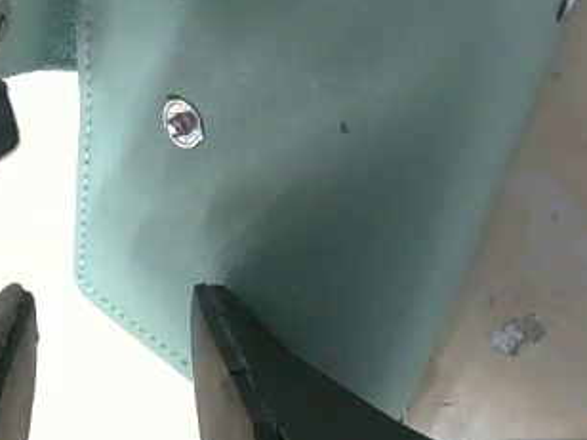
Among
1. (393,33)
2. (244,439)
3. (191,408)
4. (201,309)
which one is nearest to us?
(244,439)

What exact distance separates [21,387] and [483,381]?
2.85 inches

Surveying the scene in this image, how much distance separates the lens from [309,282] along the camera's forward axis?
133 mm

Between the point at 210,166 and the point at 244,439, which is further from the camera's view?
the point at 210,166

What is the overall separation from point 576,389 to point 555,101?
0.04 m

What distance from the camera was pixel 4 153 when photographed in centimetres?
12.0

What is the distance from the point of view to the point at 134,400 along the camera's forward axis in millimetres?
196

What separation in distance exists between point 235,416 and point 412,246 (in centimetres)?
4.1

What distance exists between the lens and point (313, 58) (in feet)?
0.39

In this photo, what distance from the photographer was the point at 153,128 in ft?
0.46

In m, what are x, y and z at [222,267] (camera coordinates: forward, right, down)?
(0.143, -0.013, 0.008)

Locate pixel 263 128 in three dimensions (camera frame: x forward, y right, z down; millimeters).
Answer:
(128, -5, -14)

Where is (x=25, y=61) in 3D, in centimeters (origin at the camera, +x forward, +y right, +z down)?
(13.9, -4.7, -2.8)

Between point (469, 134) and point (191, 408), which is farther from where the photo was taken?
point (191, 408)

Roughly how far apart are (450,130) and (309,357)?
1.76 inches

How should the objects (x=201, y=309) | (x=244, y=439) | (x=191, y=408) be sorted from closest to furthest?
(x=244, y=439), (x=201, y=309), (x=191, y=408)

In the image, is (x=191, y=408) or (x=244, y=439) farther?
(x=191, y=408)

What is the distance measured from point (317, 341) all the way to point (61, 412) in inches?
4.27

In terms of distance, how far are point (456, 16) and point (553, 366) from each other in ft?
0.18

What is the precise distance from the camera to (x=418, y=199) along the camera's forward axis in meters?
0.12

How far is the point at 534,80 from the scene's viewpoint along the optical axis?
114 millimetres

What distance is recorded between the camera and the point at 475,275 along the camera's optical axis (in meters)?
0.14

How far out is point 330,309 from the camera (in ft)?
0.44
